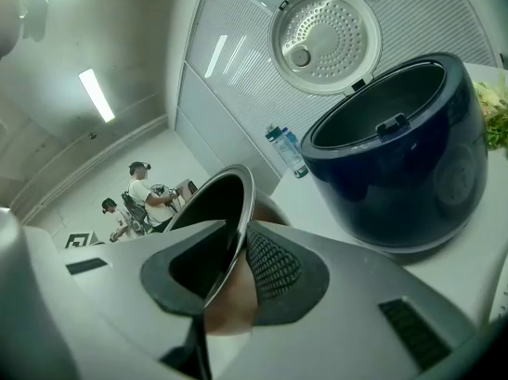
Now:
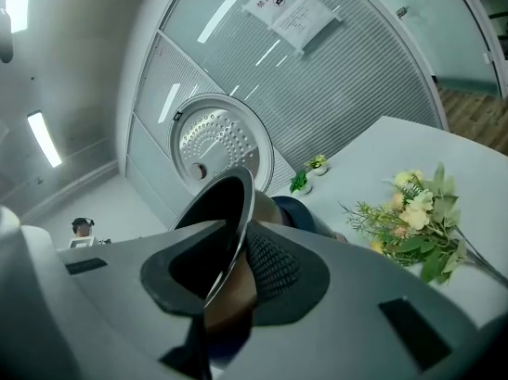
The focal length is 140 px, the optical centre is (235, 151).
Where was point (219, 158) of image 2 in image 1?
[326, 41]
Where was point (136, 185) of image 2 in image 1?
[185, 138]
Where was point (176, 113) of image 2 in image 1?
[283, 2]
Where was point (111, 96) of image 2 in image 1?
[160, 51]
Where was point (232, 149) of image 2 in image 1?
[342, 31]
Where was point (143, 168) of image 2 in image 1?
[194, 119]
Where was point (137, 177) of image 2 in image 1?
[187, 129]
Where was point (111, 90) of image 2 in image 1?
[159, 45]
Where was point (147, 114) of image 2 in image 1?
[199, 61]
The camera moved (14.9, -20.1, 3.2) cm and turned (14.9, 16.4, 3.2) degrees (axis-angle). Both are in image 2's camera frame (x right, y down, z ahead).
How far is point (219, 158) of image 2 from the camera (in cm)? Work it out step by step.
Match in image 1: (326, 41)
Lens distortion: too large to triangulate
Depth ≈ 30.9 cm
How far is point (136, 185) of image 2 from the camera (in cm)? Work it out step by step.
Match in image 1: (185, 138)
Lens distortion: too large to triangulate
Depth ≈ 275.5 cm
